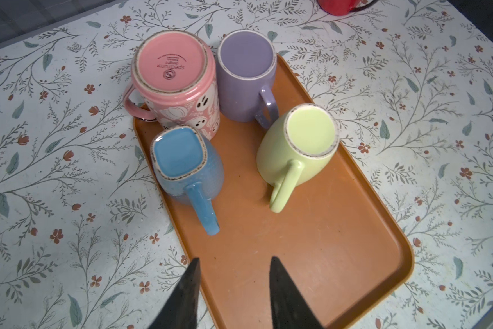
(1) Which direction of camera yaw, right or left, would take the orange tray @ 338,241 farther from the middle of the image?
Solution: left
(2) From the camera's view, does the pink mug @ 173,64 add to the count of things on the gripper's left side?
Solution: yes
